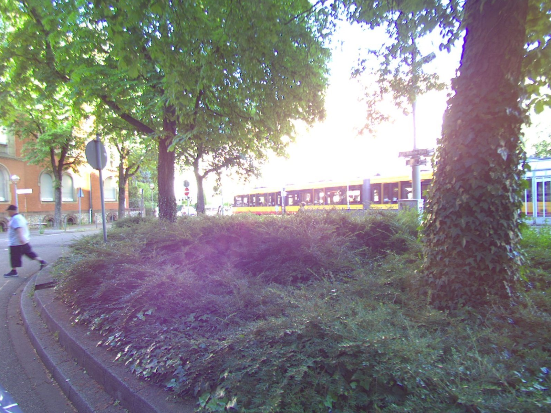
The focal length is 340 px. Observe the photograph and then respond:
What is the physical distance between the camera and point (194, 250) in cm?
492

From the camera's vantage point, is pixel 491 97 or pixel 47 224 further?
pixel 47 224

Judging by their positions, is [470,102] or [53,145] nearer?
[470,102]

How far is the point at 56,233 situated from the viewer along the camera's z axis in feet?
73.5

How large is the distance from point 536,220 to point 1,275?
9954mm

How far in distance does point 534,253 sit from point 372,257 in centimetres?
307

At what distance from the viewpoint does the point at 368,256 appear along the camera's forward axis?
5.79m

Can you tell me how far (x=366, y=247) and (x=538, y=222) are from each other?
3.18m

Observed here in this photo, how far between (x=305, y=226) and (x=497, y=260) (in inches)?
112

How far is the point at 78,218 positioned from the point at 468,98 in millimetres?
33335

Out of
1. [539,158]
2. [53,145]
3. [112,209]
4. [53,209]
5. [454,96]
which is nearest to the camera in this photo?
[539,158]

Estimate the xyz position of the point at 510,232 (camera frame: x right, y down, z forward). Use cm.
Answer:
(201, 21, 307)

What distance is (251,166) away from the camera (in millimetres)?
21612

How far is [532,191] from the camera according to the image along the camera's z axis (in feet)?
10.3

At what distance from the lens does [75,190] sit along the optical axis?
30058 millimetres

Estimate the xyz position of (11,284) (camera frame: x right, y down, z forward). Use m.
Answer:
(-5.50, 1.57, 6.84)

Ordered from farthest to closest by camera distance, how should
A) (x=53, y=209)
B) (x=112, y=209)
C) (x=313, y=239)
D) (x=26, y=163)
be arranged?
(x=112, y=209) > (x=53, y=209) > (x=26, y=163) > (x=313, y=239)

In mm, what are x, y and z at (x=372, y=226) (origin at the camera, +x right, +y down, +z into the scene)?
(1742, 356, 6325)

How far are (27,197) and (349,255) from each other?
1133 inches

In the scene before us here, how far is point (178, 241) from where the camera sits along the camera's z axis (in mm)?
5140

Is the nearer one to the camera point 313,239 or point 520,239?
point 520,239

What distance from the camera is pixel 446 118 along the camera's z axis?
367 cm

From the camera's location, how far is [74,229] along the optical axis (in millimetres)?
26564
